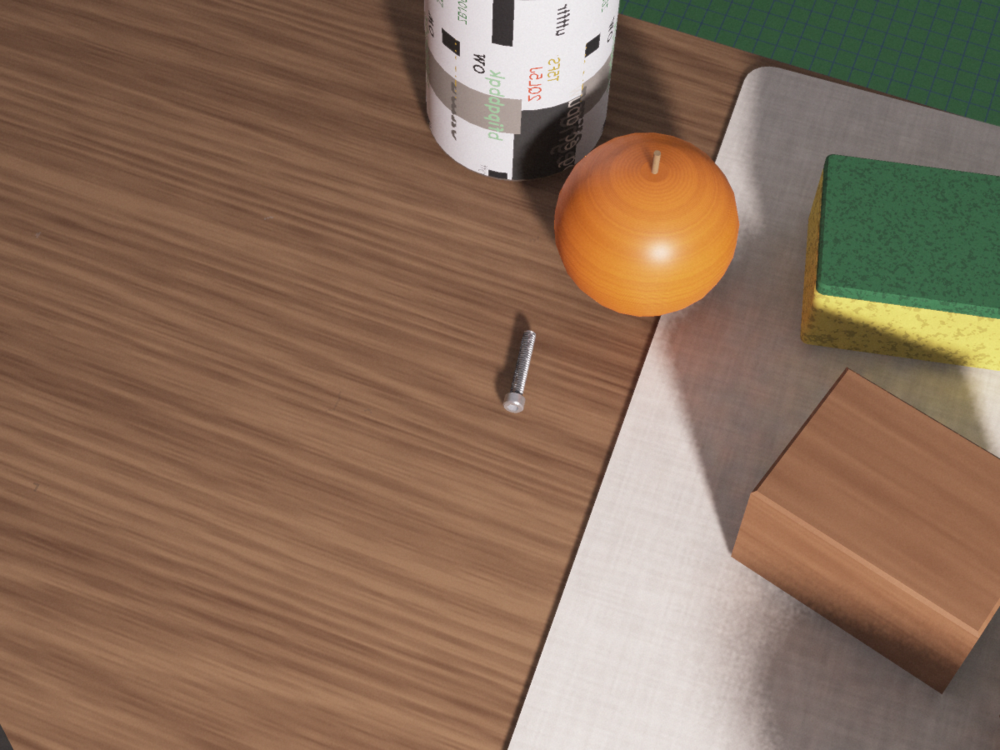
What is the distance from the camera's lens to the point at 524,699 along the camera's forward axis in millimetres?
567

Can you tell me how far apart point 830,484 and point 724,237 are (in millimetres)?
106

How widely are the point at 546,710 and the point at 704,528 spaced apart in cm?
8.9

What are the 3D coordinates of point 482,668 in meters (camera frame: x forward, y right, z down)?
(0.573, -0.006, 0.099)

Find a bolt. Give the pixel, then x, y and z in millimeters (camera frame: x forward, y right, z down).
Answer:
(520, 374), at (628, 8, 0)

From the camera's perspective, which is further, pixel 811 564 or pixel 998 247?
pixel 998 247

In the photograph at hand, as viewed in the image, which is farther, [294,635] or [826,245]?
[826,245]

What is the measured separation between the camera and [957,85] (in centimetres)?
194.6

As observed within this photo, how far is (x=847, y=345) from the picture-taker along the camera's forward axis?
0.64 m

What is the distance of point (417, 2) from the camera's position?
28.96 inches

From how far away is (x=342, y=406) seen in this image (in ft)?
2.06

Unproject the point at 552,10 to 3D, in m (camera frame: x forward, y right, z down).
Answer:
(0.599, 0.019, -0.129)

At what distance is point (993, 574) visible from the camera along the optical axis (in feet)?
1.77

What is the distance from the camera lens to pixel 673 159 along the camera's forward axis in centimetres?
60.9

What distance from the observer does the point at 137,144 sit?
2.264 feet

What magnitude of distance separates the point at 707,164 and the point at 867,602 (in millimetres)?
169

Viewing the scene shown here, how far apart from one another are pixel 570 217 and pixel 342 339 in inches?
3.92

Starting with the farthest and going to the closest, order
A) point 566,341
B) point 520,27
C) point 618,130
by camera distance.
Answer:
point 618,130
point 566,341
point 520,27
